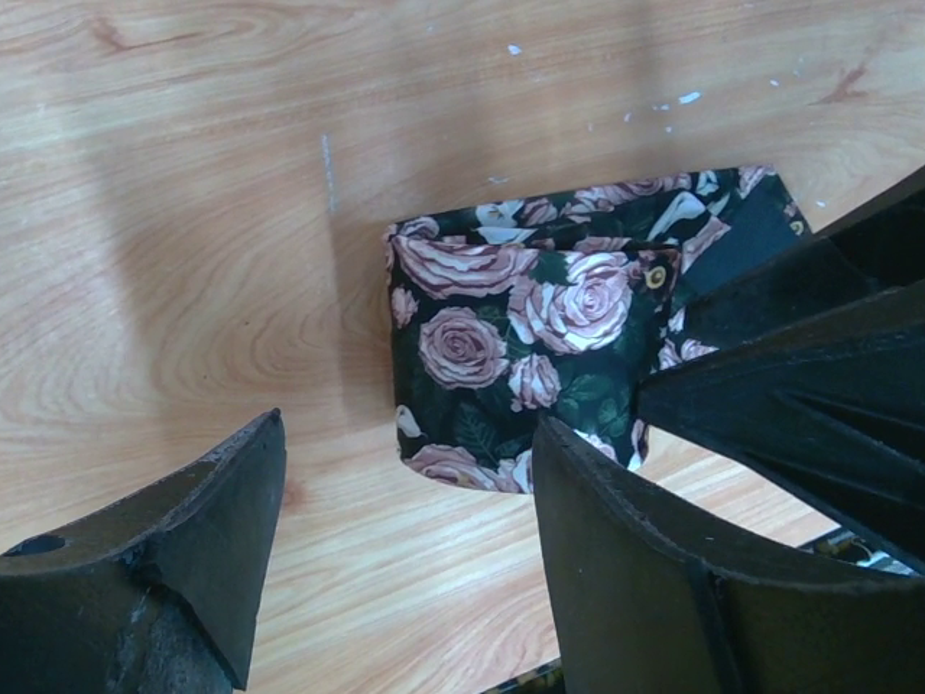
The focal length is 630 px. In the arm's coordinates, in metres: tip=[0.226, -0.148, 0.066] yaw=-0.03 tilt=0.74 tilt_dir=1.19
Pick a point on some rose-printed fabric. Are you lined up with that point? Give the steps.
Rose-printed fabric: at (545, 282)
Spot straight below the gripper: (354, 369)
Offset right in the image ≈ 0.035 m
Offset up in the image ≈ 0.034 m
Image right, in the arm's axes = (cos(yaw), sin(yaw)) = (cos(-0.03), sin(-0.03)) = (1.000, -0.030)
Image up, in the arm's axes = (-sin(yaw), cos(yaw)) = (0.030, 1.000)
Move = offset right × image right + offset up × image up = 0.035 × (1.000, -0.030) + 0.034 × (0.030, 1.000) = (0.036, 0.033) m
Goal = tip + move = (0.226, -0.148) + (0.036, 0.033) = (0.262, -0.115) m
Distance to move = √(0.036² + 0.033²) = 0.049 m
Lined up (within 0.02 m)? 0.049 ≥ 0.02, so no
